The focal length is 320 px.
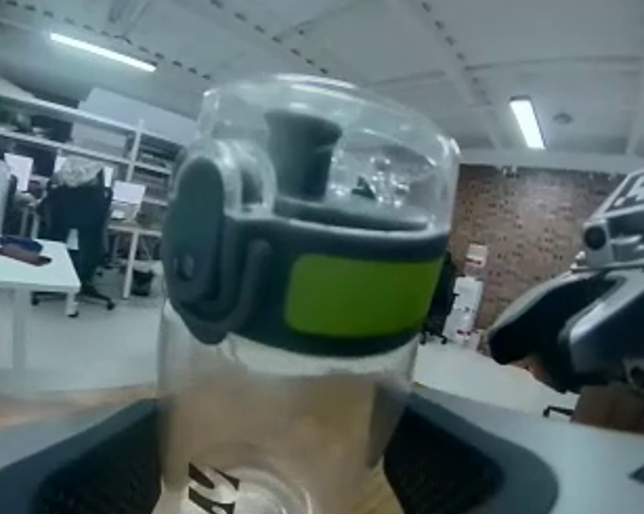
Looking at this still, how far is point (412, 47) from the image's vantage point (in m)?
2.67

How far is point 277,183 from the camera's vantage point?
5.6cm

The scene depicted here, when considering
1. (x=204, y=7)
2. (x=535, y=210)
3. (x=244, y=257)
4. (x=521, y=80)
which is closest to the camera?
(x=244, y=257)

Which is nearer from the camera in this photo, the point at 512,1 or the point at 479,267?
the point at 512,1

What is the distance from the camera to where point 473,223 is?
4.43m

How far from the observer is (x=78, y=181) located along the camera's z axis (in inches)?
68.49

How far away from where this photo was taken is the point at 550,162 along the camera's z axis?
12.507ft

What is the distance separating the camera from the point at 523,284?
3.99 meters

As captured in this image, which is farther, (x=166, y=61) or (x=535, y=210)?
(x=535, y=210)

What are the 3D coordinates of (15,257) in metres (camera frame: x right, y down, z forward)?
(-0.815, 0.008, 0.616)

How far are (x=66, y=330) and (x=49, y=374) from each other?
59.2cm

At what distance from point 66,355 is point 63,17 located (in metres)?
3.66

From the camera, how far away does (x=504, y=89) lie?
3.00 metres

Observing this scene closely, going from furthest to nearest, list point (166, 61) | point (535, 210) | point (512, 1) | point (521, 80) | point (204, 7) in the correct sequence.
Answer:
point (535, 210)
point (166, 61)
point (521, 80)
point (204, 7)
point (512, 1)

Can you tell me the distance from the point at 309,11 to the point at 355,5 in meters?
0.42

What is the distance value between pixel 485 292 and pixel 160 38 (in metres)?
5.24

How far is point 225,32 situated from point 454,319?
14.343 feet

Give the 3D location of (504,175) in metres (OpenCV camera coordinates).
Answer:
(2.602, -1.122, 4.211)

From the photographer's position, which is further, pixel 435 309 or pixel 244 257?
pixel 435 309

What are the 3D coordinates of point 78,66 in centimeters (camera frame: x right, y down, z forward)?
(-328.4, -268.2, 315.9)

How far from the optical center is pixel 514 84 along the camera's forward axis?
2872 mm

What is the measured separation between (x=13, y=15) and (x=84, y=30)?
2.818 ft

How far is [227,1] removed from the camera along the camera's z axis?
7.379ft
